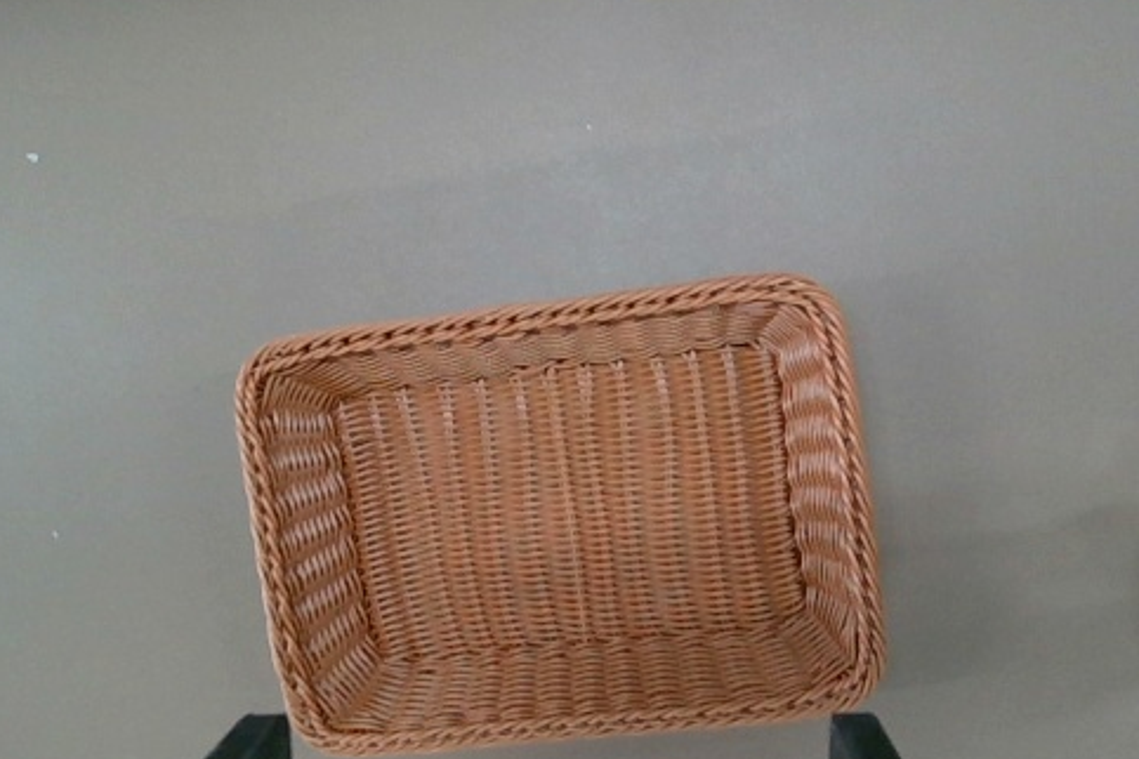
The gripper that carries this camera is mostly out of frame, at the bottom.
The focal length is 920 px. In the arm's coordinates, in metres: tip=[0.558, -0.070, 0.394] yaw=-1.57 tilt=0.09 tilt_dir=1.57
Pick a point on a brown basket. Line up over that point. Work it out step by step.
Brown basket: at (562, 512)
Where the gripper would land: (661, 437)
Offset right in the image ~ -0.061 m
Offset up in the image ~ -0.045 m
Image right, in the arm's axes = (cos(yaw), sin(yaw)) = (cos(-1.57), sin(-1.57)) = (0.001, -1.000)
Image up, in the arm's axes = (-sin(yaw), cos(yaw)) = (1.000, 0.001)
Move = offset right * image right + offset up * image up = -0.061 * (0.001, -1.000) + (-0.045) * (1.000, 0.001) = (-0.045, 0.061) m
Target = tip + move = (0.558, -0.070) + (-0.045, 0.061) = (0.513, -0.009) m
Length of the move = sqrt((-0.045)**2 + 0.061**2) = 0.076 m
Lined up already (within 0.02 m)? 0.076 >= 0.02, so no
